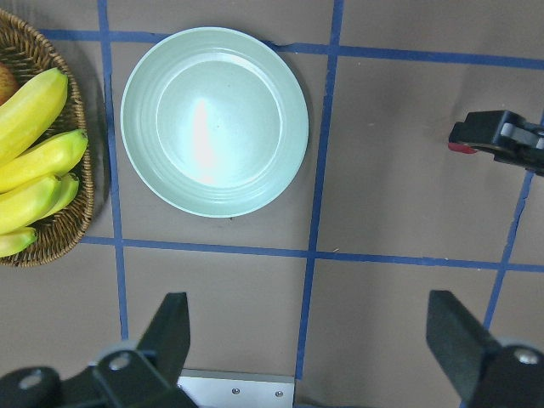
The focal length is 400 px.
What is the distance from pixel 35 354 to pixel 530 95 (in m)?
0.698

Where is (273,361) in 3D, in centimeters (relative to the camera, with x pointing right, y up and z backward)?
(-0.8, -21.7, -54.3)

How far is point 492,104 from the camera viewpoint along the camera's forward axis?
426 millimetres

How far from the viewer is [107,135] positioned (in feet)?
1.454

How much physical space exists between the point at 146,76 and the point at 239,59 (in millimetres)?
96

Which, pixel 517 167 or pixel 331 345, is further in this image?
pixel 331 345

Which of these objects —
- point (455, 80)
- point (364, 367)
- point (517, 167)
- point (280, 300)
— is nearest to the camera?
point (455, 80)

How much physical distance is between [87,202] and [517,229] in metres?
0.495

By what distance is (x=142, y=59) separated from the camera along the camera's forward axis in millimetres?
391

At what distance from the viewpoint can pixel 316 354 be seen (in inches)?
21.19

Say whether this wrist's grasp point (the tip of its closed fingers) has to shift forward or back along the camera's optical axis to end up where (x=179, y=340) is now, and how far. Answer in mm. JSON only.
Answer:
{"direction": "back", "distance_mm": 29}

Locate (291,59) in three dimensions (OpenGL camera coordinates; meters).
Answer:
(0.013, 0.149, -0.414)

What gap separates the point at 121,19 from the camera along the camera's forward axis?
0.404 m

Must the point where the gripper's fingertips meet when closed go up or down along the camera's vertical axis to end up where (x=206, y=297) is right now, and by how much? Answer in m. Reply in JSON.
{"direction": "down", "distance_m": 0.083}

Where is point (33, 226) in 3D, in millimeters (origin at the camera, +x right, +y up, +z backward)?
(-288, -28, -466)

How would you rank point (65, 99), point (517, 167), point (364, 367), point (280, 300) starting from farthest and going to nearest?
point (364, 367)
point (280, 300)
point (517, 167)
point (65, 99)

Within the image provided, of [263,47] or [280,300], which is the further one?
[280,300]

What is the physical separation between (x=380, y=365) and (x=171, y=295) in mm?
478

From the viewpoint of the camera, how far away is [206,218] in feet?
1.556

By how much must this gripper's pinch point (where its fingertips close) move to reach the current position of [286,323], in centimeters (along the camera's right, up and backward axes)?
(-0.1, -12.0, -36.3)

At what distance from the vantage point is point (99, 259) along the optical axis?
1.623 feet

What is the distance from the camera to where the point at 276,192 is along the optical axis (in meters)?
0.436

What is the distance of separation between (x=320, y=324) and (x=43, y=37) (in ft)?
1.461

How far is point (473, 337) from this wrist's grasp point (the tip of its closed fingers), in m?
0.065

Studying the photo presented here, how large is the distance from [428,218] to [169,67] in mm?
336

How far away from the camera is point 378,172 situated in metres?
0.453

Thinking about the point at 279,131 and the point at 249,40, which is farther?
the point at 279,131
